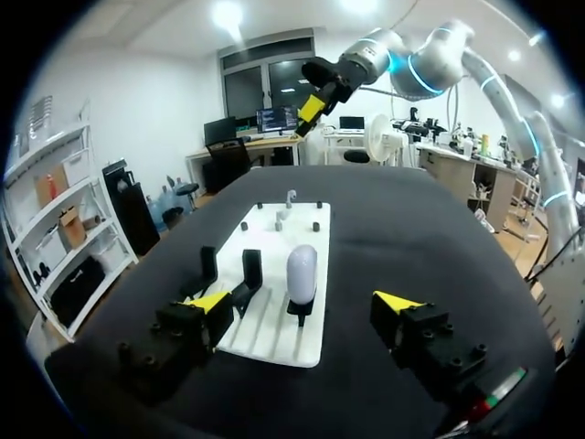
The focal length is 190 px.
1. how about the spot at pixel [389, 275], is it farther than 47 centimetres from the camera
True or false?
false
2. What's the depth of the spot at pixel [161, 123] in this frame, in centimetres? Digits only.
175.7
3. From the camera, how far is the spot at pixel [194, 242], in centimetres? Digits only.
30.2
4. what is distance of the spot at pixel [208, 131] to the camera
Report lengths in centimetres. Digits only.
242.7
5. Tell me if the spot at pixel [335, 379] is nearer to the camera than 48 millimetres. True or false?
false
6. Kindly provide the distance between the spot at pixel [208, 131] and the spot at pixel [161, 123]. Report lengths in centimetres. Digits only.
80.1
